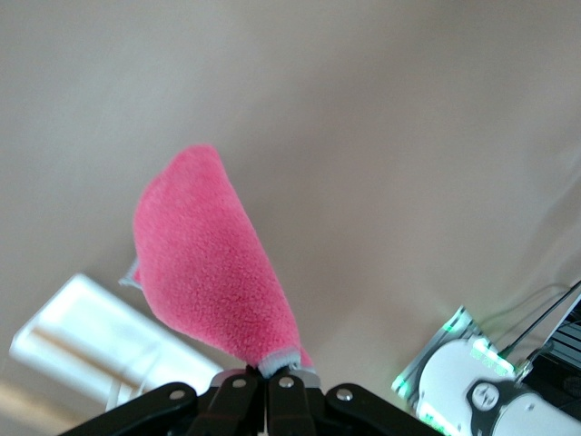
Input: What's the actual width across the pink cloth (centimetres)?
Output: 5.7 cm
